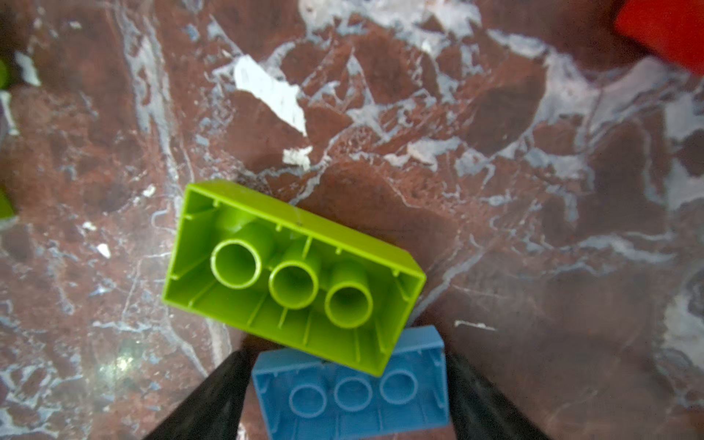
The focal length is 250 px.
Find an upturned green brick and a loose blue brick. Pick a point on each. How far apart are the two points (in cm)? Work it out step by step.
Upturned green brick: at (293, 274), depth ≈ 7.5 cm
Loose blue brick: at (350, 396), depth ≈ 8.8 cm
Difference in the image plane ≈ 4.7 cm
Depth difference = 8.8 - 7.5 = 1.3 cm
Total distance = √(difference in the image plane² + depth difference²) = √(4.7² + 1.3²) = 4.9 cm
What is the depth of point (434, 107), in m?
0.078
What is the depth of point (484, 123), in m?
0.079
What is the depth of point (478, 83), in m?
0.076
